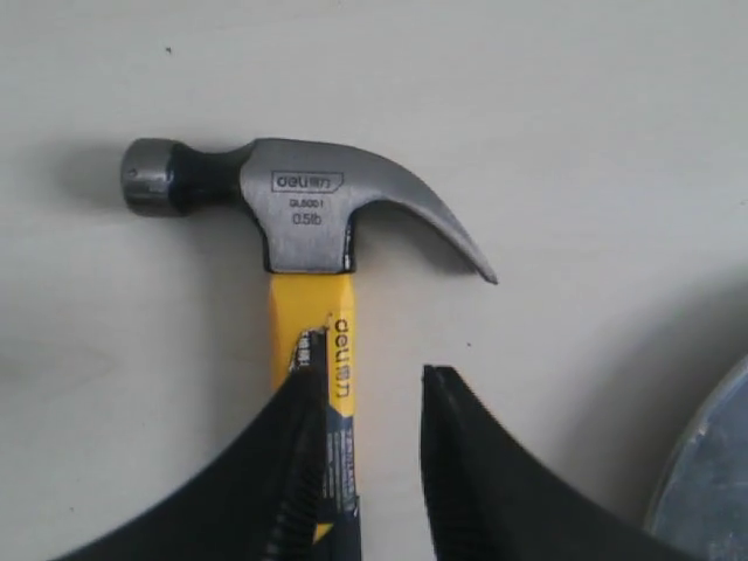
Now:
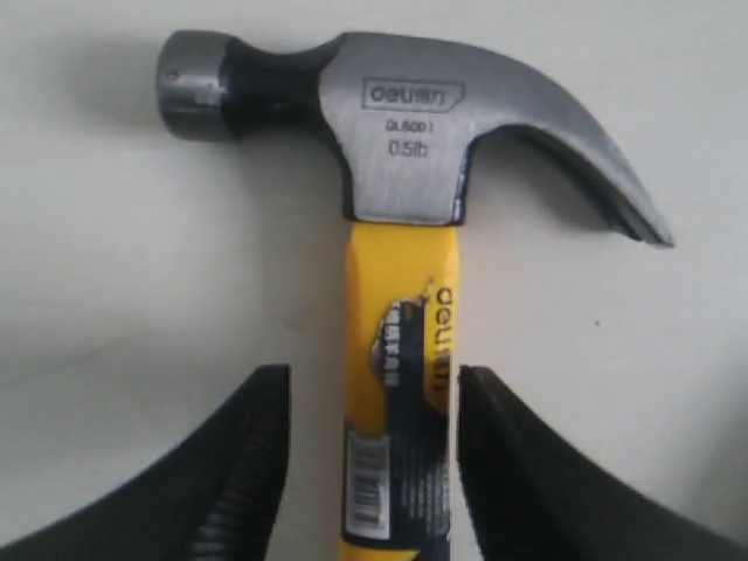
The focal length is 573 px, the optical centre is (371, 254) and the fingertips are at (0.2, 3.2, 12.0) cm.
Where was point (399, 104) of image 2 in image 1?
[298, 188]
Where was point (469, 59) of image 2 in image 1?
[345, 155]
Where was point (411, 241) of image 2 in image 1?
[314, 286]
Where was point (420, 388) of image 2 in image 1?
[326, 396]
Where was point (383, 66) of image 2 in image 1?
[285, 161]
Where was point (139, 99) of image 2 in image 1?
[107, 187]
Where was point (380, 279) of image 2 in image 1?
[293, 315]
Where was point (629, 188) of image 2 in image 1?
[462, 241]
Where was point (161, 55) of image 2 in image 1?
[124, 158]
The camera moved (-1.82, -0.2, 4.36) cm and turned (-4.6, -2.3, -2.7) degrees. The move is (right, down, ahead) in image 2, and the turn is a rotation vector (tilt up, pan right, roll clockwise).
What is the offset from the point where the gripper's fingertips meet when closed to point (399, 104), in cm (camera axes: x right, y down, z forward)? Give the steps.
Same point in image 1: (298, 188)
Lens distortion: small
With the camera's turn undone = (298, 188) rotated by (4.6, 2.3, 2.7) degrees = (325, 138)
Parallax in x = 325 - 399 = -74 px
Pixels from centre = 325 - 371 = -46 px
Depth = (focal length * move right - pixels from centre * move ahead) / parallax = (573 * (-1.82) - (-46) * 4.36) / (-74) = (-1042.86 - (-200.56)) / (-74) = -842.3 / (-74) = 11.4 cm
Right of the camera = (x - centre x) * depth / focal length = (399 - 371) * 11.4 / 573 = 0.6 cm
Down from the camera = (y - centre y) * depth / focal length = (104 - 254) * 11.4 / 573 = -3.0 cm
From the fingertips = (right, down, depth) - fingertips = (0.6, -3.0, 11.4) - (0.2, 3.2, 12.0) = (0.4, -6.2, -0.6) cm
If I closed now, would that point be between the fingertips? no
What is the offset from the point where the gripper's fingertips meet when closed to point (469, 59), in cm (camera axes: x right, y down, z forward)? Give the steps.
Same point in image 1: (345, 155)
Lens distortion: small
With the camera's turn undone = (345, 155) rotated by (4.6, 2.3, 2.7) degrees = (374, 106)
Parallax in x = 374 - 469 = -95 px
Pixels from centre = 374 - 371 = 3 px
Depth = (focal length * move right - pixels from centre * move ahead) / parallax = (573 * (-1.82) - 3 * 4.36) / (-95) = (-1042.86 - 13.08) / (-95) = -1055.94 / (-95) = 11.1 cm
Right of the camera = (x - centre x) * depth / focal length = (469 - 371) * 11.1 / 573 = 1.9 cm
Down from the camera = (y - centre y) * depth / focal length = (59 - 254) * 11.1 / 573 = -3.8 cm
From the fingertips = (right, down, depth) - fingertips = (1.9, -3.8, 11.1) - (0.2, 3.2, 12.0) = (1.7, -7.0, -0.9) cm
If I closed now, would that point be between the fingertips? no
